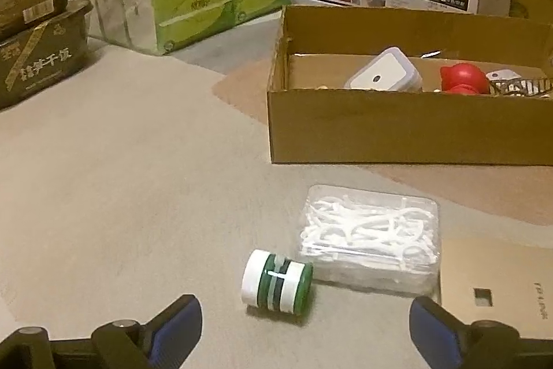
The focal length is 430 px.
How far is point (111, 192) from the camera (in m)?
0.305
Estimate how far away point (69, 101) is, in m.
0.423
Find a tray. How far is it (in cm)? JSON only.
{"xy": [451, 135], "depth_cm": 30.7}
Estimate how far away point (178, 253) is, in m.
0.262
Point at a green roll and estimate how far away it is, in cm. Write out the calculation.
Pixel: (277, 281)
Edge pixels: (271, 312), (282, 255)
Span in pixels = √((282 − 271)² + (312 − 255)²) = 58 px
Actual span ≈ 3.0 cm
Depth = focal length × actual span / span in pixels = 430 × 3.0 / 58 = 22.2 cm
